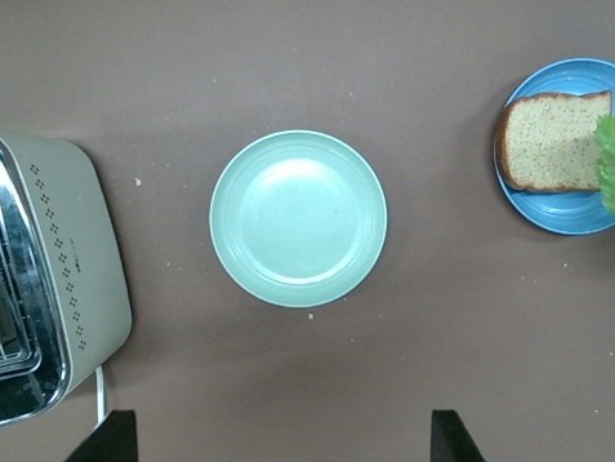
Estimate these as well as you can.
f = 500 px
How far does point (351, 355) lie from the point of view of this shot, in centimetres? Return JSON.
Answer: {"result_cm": 59.9}
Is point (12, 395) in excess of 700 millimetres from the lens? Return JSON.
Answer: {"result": false}
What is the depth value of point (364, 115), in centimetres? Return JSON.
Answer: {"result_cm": 57.2}
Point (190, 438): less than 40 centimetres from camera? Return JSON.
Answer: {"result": false}
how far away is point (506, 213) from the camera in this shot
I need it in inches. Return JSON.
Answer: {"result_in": 23.0}
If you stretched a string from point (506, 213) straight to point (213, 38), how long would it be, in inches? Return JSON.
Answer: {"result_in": 15.5}
